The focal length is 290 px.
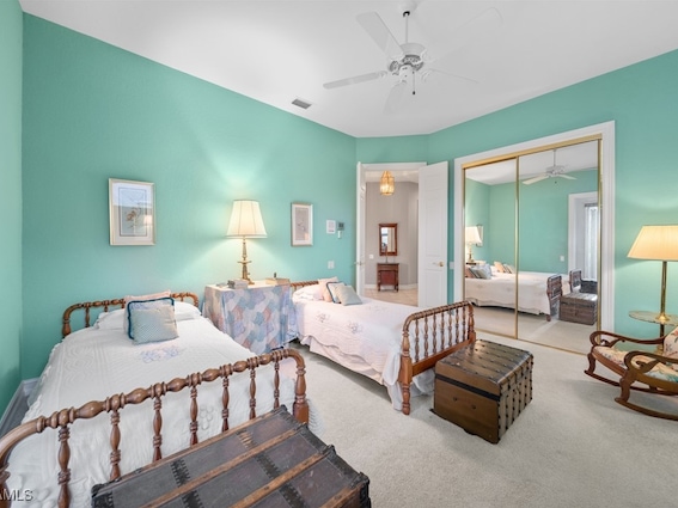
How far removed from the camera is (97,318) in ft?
8.84

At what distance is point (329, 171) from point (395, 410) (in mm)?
3609

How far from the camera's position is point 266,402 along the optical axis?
162cm

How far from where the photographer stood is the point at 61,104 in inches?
100

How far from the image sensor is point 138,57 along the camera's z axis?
2.94 metres

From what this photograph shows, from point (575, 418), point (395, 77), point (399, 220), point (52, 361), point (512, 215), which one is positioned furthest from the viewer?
point (399, 220)

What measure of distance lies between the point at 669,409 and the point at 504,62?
354 centimetres

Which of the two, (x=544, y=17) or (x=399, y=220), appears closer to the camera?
(x=544, y=17)

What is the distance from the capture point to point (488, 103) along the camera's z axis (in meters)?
4.06

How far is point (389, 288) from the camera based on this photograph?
8467mm

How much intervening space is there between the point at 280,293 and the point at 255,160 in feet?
5.94

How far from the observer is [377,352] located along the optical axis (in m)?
2.67

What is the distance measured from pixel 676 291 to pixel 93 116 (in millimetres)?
5968

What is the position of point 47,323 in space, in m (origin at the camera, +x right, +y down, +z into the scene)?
(-2.59, 0.62, 2.52)

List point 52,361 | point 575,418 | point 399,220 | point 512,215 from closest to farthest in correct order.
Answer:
point 52,361, point 575,418, point 512,215, point 399,220

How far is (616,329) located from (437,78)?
3.51 m

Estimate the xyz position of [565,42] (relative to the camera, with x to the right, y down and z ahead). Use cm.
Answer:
(216, -203, 284)

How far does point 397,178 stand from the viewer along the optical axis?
850 cm

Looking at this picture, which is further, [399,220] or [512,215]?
[399,220]

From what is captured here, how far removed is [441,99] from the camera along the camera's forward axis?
3.87 m

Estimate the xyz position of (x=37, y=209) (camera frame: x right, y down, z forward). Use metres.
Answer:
(-2.62, -0.38, 2.46)

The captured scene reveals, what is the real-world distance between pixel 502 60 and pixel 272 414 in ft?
12.7
